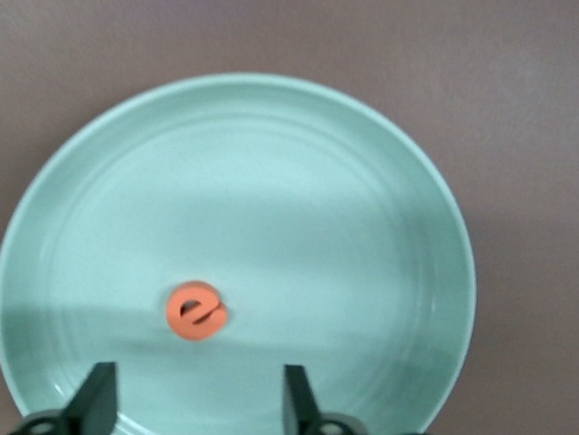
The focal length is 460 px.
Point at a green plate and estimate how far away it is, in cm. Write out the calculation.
Pixel: (265, 188)
Edge pixels: (8, 384), (447, 188)
Apparent size = sqrt((447 - 8)^2 + (384 - 188)^2) = 481 px
Real size: about 19.3 cm
Distance from the camera = focal length * real size / apparent size = 460 * 19.3 / 481 = 18.5 cm
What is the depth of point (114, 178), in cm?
18.4
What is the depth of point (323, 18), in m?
0.187
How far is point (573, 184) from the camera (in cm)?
21.1
